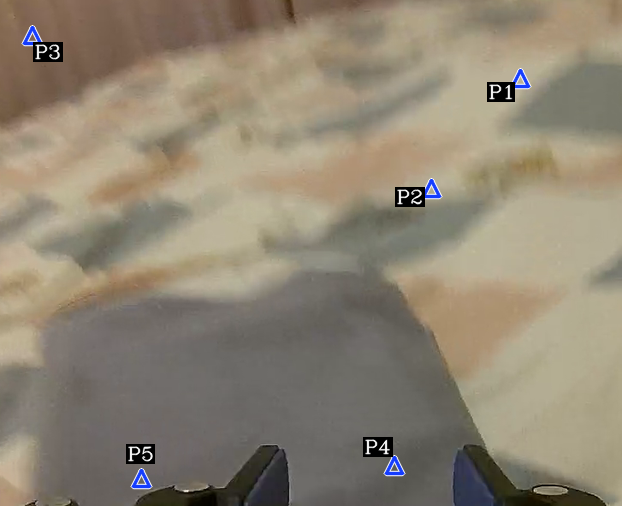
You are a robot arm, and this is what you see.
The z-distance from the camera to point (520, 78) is 60.7 cm.
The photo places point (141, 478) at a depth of 26.7 cm.
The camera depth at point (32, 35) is 193.2 cm.
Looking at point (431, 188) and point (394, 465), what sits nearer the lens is point (394, 465).
